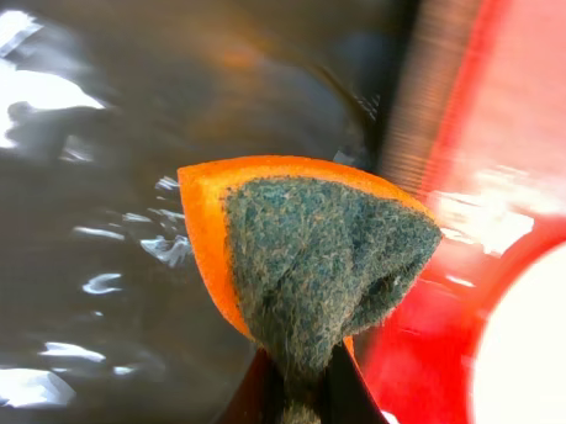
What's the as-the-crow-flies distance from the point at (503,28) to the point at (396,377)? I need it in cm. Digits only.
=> 20.6
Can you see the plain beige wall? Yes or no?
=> No
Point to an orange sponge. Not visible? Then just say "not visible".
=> (303,254)
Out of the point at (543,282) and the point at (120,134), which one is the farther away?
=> point at (543,282)
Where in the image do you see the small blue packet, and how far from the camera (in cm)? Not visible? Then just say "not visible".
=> not visible
